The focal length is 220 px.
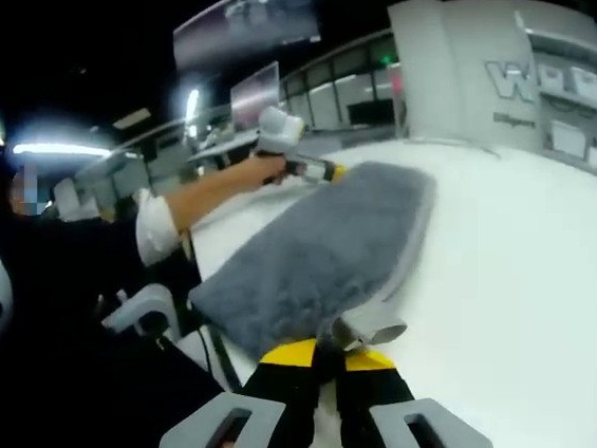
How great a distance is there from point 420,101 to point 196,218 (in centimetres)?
308.2

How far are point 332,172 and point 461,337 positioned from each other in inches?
12.57

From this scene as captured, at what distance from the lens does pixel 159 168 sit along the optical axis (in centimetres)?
386.7

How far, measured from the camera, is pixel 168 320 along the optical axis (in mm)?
371

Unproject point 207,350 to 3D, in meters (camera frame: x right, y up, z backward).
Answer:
(-0.121, -0.159, -0.238)

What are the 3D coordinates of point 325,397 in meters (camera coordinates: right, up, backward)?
(0.012, -0.092, -0.092)

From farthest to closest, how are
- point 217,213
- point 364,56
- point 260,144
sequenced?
point 364,56, point 217,213, point 260,144

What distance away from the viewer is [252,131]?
82.0 cm

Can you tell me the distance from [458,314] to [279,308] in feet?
0.40

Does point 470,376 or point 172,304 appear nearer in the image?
point 470,376

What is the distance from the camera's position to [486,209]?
0.22 meters

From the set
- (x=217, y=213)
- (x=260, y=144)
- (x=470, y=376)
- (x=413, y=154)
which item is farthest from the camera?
(x=413, y=154)

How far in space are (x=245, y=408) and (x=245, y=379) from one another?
2.87 inches

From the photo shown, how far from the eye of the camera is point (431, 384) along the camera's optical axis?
0.08 meters

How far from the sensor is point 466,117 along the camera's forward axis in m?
1.88

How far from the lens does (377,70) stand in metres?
3.08

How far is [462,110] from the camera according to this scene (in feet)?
6.19

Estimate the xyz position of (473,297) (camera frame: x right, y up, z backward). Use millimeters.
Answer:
(126, -52, -119)

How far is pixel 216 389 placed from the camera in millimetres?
177

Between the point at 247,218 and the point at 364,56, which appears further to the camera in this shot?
the point at 364,56

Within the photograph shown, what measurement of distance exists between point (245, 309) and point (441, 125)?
3.06 meters

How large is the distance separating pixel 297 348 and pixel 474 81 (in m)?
3.01

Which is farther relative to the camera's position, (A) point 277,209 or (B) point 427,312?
(A) point 277,209
